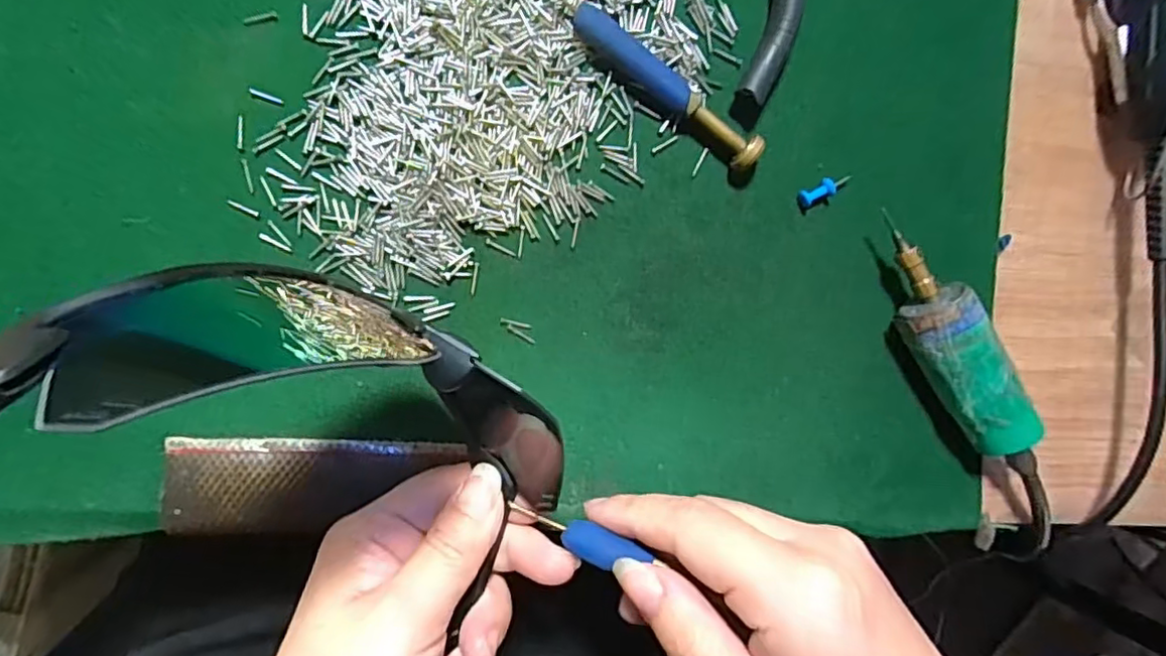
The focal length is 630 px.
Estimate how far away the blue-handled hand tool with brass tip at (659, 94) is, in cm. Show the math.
Endpoints: (573, 14), (757, 163)
Actual span ≈ 9.0 cm
Apparent span = √((757 - 573)² + (163 - 14)²) = 237 px
Depth = focal length × actual span / apparent span = 630 × 9.0 / 237 = 23.9 cm
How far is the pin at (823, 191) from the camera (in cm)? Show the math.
Endpoints: (797, 204), (850, 176)
Actual span ≈ 2.4 cm
Apparent span = √((850 - 797)² + (204 - 176)²) = 60 px
Depth = focal length × actual span / apparent span = 630 × 2.4 / 60 = 25.2 cm
